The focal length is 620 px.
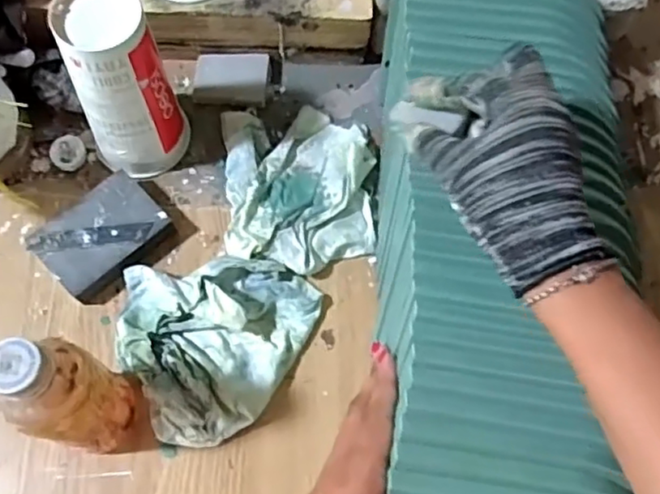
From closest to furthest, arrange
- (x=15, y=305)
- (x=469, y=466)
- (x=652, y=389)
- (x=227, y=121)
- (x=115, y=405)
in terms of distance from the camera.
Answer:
(x=652, y=389) < (x=469, y=466) < (x=115, y=405) < (x=15, y=305) < (x=227, y=121)

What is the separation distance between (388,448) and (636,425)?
4.94 inches

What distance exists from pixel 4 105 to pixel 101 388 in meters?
0.238

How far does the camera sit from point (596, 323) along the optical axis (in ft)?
1.018

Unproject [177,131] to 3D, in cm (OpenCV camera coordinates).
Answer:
(-13.5, -10.3, 54.5)

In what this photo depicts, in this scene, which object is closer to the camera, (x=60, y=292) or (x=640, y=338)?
(x=640, y=338)

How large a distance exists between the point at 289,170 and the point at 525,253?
0.271 meters

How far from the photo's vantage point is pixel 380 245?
1.738 ft

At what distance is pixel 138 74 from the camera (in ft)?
1.447

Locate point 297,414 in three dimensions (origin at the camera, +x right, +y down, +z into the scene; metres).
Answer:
(-0.026, 0.127, 0.481)

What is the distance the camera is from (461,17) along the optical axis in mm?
467

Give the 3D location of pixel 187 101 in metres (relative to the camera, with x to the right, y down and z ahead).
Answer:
(-0.135, -0.138, 0.580)

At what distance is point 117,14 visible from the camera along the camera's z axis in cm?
41.3

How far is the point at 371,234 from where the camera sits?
533 mm

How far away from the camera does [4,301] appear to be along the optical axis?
0.503 metres

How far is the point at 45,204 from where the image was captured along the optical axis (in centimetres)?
53.7

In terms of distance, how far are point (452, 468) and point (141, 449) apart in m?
0.240

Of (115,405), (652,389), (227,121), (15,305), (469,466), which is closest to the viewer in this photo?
(652,389)

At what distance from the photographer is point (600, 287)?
12.30 inches

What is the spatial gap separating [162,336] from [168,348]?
1.3 cm

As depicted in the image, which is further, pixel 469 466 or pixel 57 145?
pixel 57 145

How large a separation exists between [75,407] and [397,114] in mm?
267

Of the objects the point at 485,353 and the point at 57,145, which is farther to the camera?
the point at 57,145
